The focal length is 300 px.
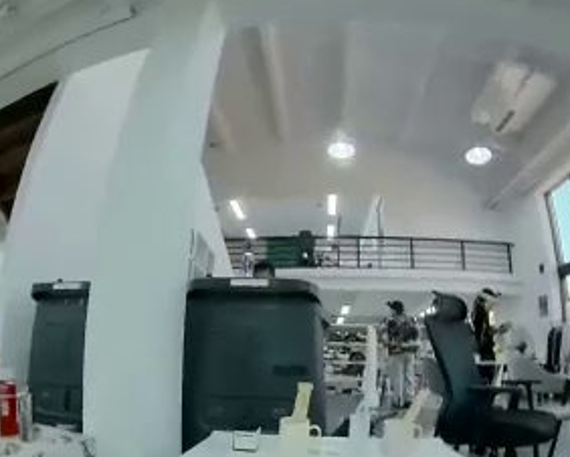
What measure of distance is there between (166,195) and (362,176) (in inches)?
248.22

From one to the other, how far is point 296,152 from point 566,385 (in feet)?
21.38

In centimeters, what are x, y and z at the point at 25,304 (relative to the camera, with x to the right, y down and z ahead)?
(-121.1, 26.0, 115.1)

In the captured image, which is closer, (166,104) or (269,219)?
(166,104)

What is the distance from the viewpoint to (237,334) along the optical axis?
100.2 centimetres

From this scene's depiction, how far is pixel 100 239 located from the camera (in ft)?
2.85

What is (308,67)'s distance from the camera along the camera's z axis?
560.3cm

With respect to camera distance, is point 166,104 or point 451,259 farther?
point 451,259

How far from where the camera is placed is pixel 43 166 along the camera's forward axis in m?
1.43

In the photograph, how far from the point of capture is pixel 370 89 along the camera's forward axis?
18.666ft

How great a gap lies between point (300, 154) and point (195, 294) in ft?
20.97

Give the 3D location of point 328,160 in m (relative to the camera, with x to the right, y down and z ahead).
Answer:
(0.946, -1.515, 7.020)

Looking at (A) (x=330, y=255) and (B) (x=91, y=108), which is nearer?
(B) (x=91, y=108)

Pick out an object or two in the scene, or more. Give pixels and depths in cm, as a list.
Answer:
- cup [296, 429]: 67.6 cm

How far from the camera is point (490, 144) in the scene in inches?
228.94

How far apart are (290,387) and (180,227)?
664 mm

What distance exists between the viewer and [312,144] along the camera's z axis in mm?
7124

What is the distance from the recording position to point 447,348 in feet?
4.50
